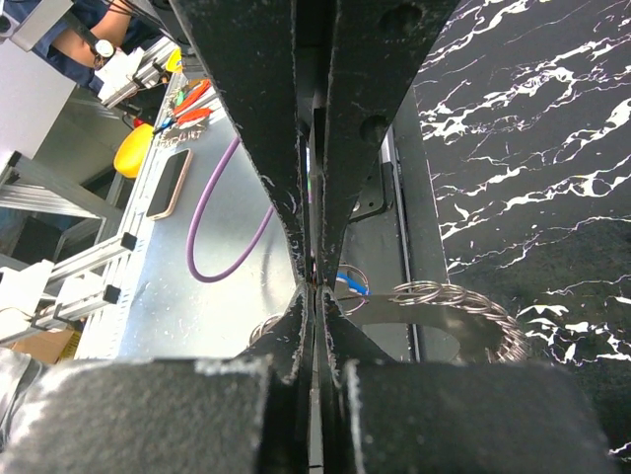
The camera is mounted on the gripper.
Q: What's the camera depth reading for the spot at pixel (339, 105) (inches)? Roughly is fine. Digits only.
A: 4
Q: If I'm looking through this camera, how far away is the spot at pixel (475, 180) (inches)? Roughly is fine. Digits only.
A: 15
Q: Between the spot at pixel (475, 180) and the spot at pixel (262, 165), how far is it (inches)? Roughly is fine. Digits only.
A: 13
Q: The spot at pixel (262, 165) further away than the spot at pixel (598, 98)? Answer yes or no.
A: no
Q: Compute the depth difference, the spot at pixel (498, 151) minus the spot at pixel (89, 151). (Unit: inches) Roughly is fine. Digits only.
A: -94
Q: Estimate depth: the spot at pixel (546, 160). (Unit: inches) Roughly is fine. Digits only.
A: 14
